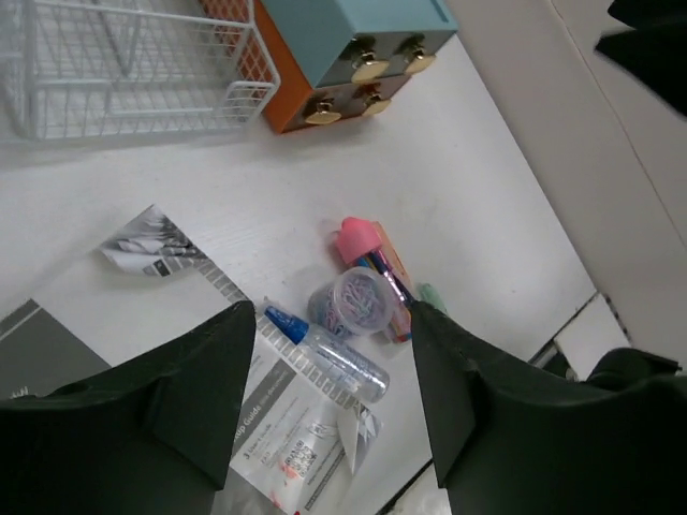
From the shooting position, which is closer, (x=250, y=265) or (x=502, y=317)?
(x=250, y=265)

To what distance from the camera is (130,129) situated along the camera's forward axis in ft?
1.157

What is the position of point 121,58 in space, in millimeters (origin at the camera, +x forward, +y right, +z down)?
(371, -201, -183)

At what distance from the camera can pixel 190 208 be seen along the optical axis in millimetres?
360

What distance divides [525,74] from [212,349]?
30.18 inches

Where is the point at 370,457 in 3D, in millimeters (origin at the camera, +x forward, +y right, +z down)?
(373, 22, 173)

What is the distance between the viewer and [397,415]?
403mm

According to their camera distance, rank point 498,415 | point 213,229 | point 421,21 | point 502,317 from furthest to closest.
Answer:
point 502,317 → point 421,21 → point 213,229 → point 498,415

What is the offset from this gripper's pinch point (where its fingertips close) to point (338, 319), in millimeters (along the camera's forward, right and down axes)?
(211, -1, 31)

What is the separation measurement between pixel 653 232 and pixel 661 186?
0.233 ft

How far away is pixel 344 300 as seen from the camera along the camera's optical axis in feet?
1.183

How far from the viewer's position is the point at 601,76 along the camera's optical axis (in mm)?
629

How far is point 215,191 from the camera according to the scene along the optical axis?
37.8 centimetres

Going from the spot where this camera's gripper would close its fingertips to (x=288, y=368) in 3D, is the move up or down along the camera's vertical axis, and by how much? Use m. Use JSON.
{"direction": "down", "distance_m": 0.068}

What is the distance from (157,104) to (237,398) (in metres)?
0.341

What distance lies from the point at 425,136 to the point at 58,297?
478 mm

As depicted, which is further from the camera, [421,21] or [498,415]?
[421,21]

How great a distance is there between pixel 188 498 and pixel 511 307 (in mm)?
540

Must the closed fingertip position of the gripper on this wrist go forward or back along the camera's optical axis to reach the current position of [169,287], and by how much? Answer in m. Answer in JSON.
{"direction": "forward", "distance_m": 0.174}

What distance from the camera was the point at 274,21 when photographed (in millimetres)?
378

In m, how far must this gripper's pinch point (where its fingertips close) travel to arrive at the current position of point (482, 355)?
0.068

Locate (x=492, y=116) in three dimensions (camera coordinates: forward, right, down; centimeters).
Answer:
(72.0, 25.1, -25.4)

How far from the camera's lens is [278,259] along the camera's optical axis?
391mm

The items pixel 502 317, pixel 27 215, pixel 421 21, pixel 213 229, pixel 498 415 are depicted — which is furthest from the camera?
pixel 502 317

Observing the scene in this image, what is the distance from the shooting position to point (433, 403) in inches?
4.18

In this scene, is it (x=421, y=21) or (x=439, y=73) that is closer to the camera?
(x=421, y=21)

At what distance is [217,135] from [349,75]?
13.7 centimetres
